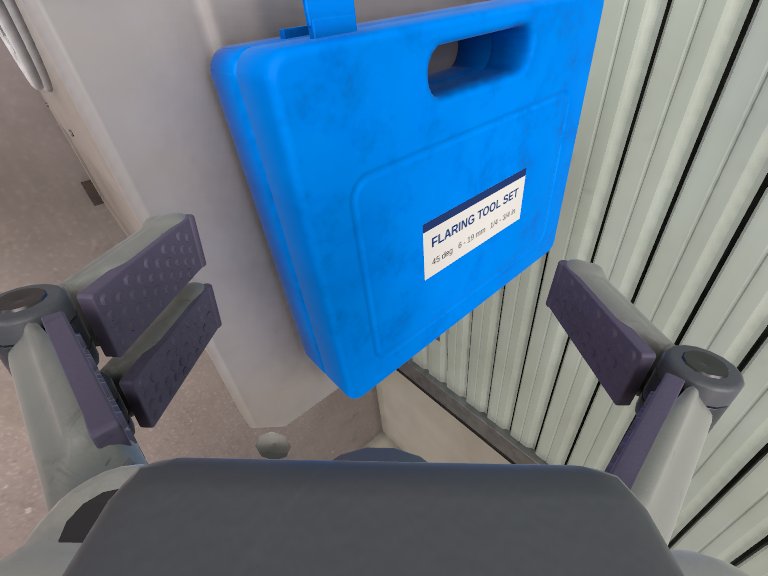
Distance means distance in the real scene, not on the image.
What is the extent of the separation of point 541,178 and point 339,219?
232 millimetres

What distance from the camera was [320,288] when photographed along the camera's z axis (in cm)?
23.2

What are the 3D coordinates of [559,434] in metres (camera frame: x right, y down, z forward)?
(0.441, 0.368, 0.945)

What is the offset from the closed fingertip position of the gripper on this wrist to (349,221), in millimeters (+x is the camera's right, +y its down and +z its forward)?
(-19, -35, 88)

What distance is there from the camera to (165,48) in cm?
19.1

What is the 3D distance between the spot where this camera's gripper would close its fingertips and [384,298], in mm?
141

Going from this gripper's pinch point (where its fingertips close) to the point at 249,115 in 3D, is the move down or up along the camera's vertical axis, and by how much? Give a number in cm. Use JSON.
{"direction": "up", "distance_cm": 8.3}

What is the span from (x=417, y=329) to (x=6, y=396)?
112.9cm

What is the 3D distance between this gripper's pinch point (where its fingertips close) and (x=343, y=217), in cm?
9.5

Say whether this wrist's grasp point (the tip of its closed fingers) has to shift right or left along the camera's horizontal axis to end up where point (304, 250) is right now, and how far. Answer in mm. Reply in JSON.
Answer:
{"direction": "left", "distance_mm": 46}

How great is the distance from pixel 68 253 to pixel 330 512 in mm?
1122

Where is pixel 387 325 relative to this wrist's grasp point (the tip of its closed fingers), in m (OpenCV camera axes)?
(0.004, 0.033, 0.157)

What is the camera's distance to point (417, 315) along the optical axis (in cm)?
31.2

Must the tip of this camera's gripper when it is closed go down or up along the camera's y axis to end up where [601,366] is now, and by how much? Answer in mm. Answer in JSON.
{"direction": "down", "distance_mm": 25}

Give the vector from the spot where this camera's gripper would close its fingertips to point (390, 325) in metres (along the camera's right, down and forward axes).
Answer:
(0.006, 0.033, 0.160)

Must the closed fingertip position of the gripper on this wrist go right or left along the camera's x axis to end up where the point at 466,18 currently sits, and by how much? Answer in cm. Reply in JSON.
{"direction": "right", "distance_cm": 4.9}

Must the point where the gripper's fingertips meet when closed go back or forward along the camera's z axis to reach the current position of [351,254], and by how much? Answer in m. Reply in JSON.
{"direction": "forward", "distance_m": 0.101}

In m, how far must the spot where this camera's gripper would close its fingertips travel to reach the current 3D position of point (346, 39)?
0.122

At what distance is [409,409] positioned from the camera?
1.779m

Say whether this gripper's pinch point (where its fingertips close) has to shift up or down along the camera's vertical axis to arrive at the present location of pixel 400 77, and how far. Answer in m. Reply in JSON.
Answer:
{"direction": "up", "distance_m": 0.110}
